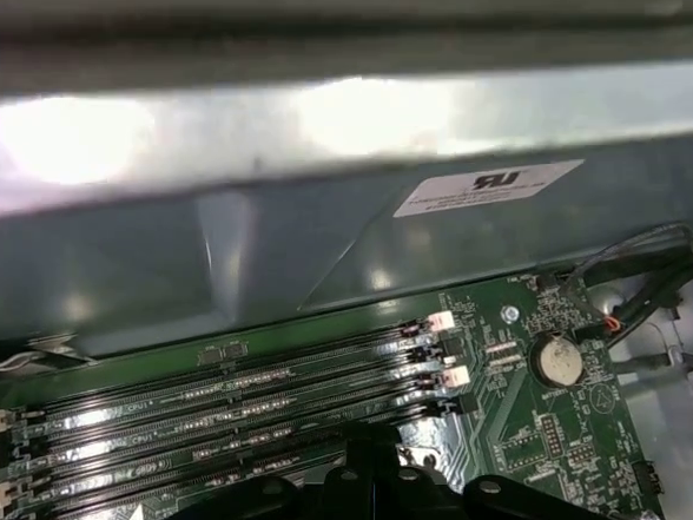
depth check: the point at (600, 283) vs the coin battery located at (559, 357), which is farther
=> the point at (600, 283)
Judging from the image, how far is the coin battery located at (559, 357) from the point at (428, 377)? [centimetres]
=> 6.1 centimetres
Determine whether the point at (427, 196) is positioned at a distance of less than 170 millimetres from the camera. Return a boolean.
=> true
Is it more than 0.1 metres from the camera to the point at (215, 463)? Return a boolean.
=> true
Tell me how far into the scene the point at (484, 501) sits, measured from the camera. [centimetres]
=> 8.7 centimetres
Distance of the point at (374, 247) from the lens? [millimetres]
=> 101 millimetres
